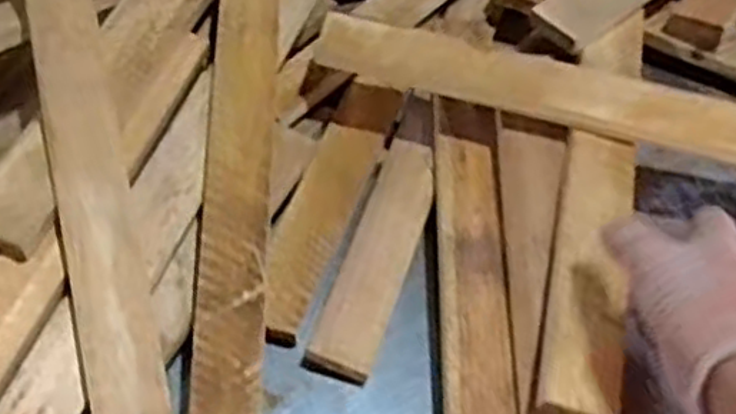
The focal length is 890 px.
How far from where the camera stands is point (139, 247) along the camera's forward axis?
633 millimetres

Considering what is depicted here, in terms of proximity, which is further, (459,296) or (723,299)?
(459,296)

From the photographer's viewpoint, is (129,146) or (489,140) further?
(489,140)

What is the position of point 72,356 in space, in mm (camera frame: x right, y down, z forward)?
(-200, 101, 594)

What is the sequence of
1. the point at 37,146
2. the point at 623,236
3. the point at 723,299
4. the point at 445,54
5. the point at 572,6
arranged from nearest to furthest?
the point at 723,299 → the point at 623,236 → the point at 37,146 → the point at 445,54 → the point at 572,6

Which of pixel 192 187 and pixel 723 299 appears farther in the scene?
pixel 192 187

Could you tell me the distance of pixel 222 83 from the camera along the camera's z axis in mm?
707

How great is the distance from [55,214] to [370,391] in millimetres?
258

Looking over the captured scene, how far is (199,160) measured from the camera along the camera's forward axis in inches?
26.98

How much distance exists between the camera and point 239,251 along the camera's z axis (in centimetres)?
64.7

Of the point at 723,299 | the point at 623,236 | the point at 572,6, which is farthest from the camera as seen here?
the point at 572,6

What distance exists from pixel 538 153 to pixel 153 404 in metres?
0.351

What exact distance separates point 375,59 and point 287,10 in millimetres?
101

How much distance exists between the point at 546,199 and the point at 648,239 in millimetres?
133

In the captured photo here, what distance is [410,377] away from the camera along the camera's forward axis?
0.653 m

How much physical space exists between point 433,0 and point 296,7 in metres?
0.130

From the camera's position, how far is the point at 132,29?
711 millimetres

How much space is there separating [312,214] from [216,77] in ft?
0.438

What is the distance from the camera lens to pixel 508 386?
0.617 meters

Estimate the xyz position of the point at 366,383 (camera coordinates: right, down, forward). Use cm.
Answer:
(-0.1, 12.9, 64.7)

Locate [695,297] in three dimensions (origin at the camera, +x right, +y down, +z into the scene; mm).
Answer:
(189, 53, 518)

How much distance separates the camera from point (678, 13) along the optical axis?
835 millimetres

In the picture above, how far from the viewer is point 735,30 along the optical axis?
0.827 metres
